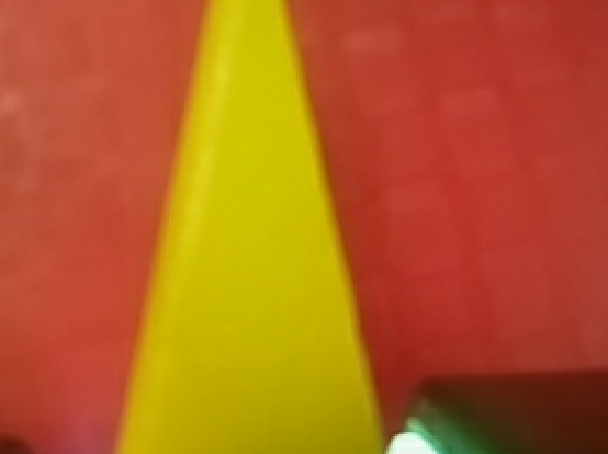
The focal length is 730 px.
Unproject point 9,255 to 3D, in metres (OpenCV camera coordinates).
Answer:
(-0.028, 0.003, 0.066)

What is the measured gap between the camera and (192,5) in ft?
0.232

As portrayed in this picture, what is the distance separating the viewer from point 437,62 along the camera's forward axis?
0.244 ft

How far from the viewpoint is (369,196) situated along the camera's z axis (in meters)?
0.072

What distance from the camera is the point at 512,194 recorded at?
0.074m

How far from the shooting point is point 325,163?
7.1cm

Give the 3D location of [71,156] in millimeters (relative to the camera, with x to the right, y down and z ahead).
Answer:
(-22, -7, 68)

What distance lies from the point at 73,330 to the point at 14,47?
1.10 inches

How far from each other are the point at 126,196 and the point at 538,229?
0.134 feet

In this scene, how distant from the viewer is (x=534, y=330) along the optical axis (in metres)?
0.074

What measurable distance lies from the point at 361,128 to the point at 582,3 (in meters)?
0.028

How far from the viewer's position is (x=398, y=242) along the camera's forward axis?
0.072m

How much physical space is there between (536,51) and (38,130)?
0.051 m

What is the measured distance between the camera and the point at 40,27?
2.69 inches

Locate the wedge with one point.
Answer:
(242, 240)
